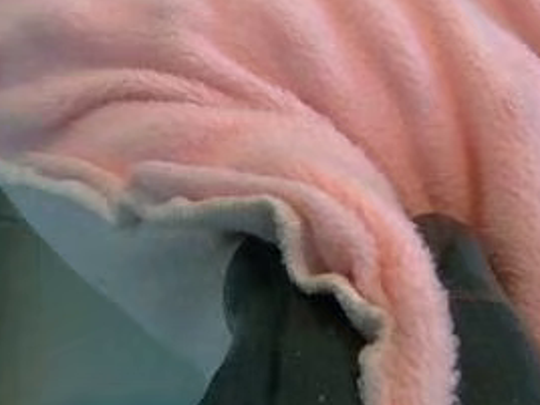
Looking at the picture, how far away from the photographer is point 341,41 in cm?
11.5

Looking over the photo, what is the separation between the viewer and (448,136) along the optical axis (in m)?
0.107

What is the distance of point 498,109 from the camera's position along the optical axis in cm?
10.7

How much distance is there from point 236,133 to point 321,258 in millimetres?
27

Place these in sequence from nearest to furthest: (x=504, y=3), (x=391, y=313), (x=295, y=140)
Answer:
1. (x=391, y=313)
2. (x=295, y=140)
3. (x=504, y=3)

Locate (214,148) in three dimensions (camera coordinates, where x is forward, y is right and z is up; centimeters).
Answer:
(9.5, -0.6, 0.6)

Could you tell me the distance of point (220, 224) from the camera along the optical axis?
0.288 ft

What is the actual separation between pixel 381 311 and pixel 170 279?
41 millimetres

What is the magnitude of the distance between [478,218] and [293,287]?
3.8 centimetres

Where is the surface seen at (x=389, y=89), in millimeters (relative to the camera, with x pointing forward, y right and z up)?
(111, 16, 15)

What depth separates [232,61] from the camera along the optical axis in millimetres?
111

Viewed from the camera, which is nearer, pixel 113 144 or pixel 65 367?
pixel 113 144

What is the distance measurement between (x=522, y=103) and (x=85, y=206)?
58 mm

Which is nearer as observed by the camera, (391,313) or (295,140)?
(391,313)

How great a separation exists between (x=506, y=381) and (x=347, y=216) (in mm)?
20

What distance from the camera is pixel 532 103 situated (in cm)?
10.8

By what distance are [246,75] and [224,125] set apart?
0.040 feet

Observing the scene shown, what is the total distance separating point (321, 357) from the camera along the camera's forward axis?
0.218 ft

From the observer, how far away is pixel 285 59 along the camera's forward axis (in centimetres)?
11.2

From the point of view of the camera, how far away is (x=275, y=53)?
0.370ft

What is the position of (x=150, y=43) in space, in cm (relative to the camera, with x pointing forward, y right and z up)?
(11.5, -1.6, 2.2)

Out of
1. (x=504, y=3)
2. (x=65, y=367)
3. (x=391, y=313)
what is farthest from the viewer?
(x=65, y=367)
